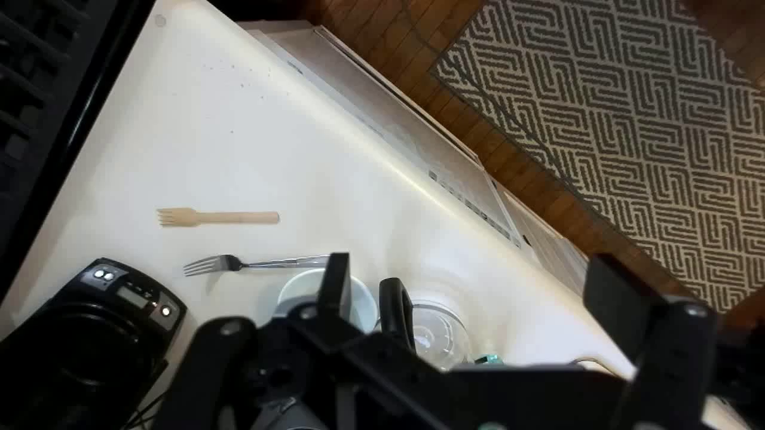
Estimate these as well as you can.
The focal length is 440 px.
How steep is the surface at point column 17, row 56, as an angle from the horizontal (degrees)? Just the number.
12

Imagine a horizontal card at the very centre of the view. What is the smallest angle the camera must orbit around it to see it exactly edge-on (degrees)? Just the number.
66

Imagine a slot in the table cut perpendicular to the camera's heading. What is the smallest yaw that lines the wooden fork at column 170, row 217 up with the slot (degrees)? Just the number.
1

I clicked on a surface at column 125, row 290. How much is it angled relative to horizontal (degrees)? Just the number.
54

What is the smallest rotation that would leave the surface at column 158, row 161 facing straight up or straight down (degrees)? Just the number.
0

